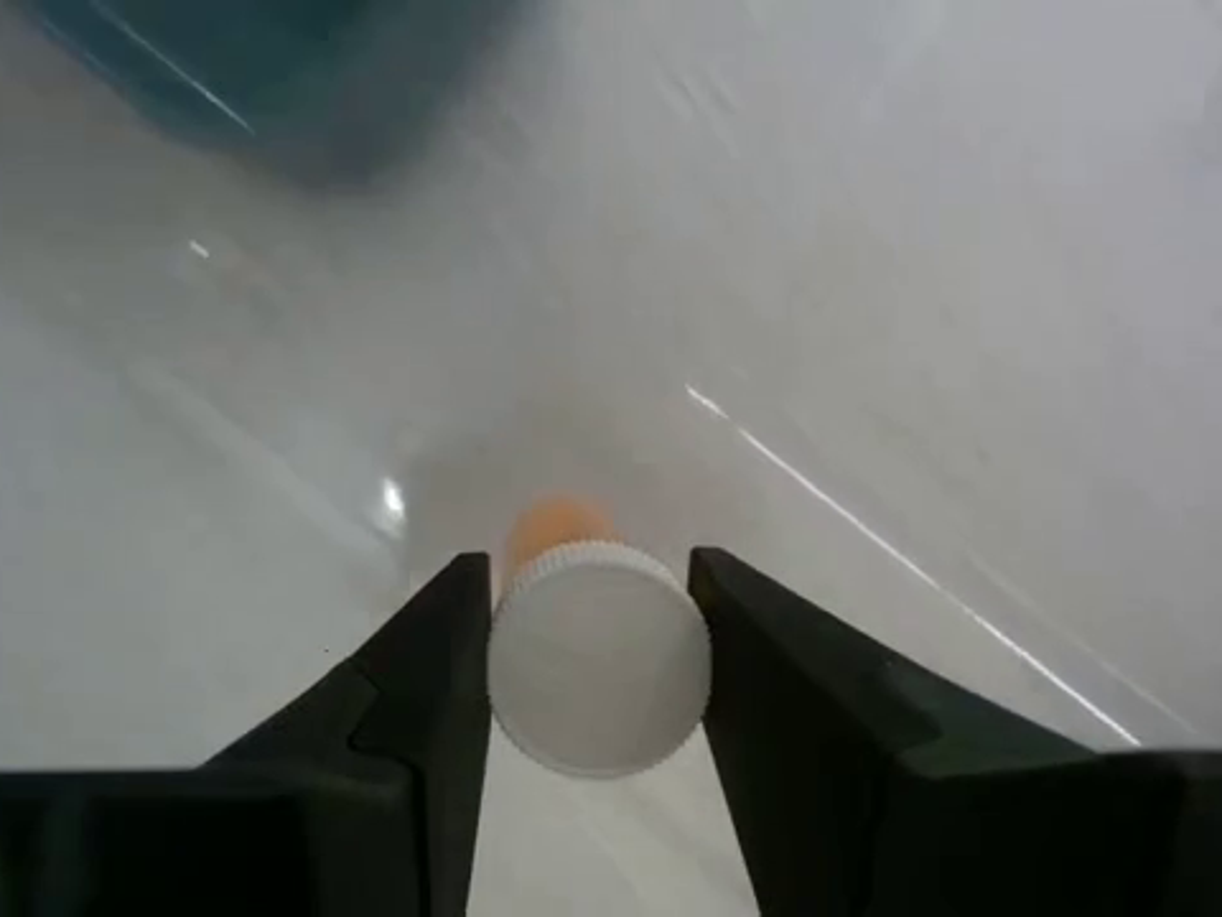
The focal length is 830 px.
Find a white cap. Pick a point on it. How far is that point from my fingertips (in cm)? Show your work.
Where the fingertips would meet: pixel (606, 597), depth ≈ 10.9 cm
White cap: pixel (596, 650), depth ≈ 9.0 cm
Ahead = object depth − fingertip depth = 9.0 − 10.9 = -1.9 cm
Right of the fingertips ≈ -0.3 cm
Down from the fingertips ≈ 0.3 cm
Distance = √(ahead² + right² + down²) = √((-1.9)² + (-0.3)² + 0.3²) = 1.9 cm
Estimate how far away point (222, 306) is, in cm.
24.1
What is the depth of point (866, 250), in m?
0.229
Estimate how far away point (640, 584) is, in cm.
9.0
